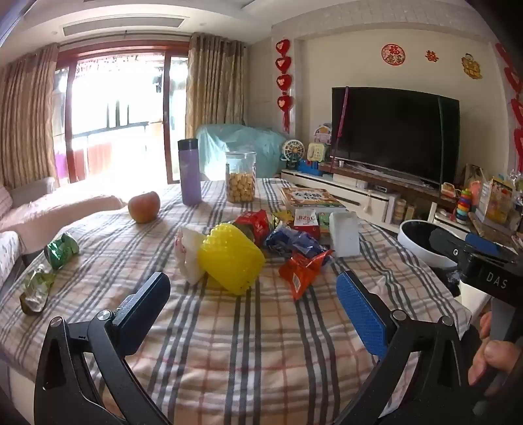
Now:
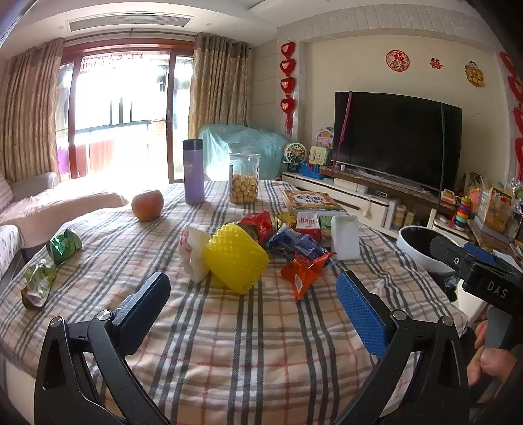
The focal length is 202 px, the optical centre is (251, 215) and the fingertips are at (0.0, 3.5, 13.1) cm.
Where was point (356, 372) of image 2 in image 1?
[357, 374]
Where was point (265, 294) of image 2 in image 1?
[263, 294]
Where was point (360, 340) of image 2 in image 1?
[360, 340]
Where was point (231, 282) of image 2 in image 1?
[227, 283]
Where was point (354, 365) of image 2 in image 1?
[355, 366]
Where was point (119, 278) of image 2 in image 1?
[115, 282]
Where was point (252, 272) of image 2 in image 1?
[249, 273]
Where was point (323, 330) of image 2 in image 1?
[322, 330]
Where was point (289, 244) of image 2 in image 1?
[286, 242]
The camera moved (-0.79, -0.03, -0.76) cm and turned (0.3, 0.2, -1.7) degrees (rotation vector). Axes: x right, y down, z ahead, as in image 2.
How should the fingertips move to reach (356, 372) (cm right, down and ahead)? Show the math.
Same point in image 1: (357, 374)
Lens distortion: too large to triangulate
Depth ~ 14.2 cm
Right of the camera ~ 11.1 cm
Down from the camera ~ 16.6 cm
From the fingertips = (right, down, depth) - fingertips = (11.1, 16.6, 14.2) - (0.0, 3.5, 13.1) = (11.1, 13.1, 1.1) cm
Would the fingertips close on that exact spot? no
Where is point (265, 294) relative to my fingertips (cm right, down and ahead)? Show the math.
Same point in image 1: (263, 294)
Lens distortion: small
Without the rotation = (263, 294) rotated by (-0.3, -0.2, 1.7) degrees = (260, 296)
Parallax in x = 260 - 265 = -5 px, too small to triangulate
Depth ~ 27.3 cm
Right of the camera ~ 2.0 cm
Down from the camera ~ 11.3 cm
From the fingertips = (right, down, depth) - fingertips = (2.0, 11.3, 27.3) - (0.0, 3.5, 13.1) = (2.0, 7.8, 14.2) cm
Would the fingertips close on that exact spot? no
